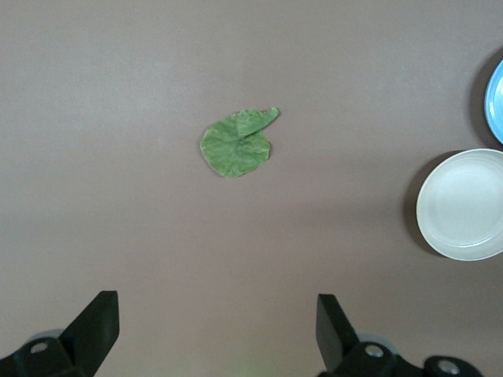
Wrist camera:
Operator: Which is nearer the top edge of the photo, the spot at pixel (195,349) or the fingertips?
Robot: The fingertips.
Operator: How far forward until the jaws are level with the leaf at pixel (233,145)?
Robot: ~43.2 centimetres.
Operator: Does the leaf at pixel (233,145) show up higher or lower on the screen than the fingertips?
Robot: Higher.
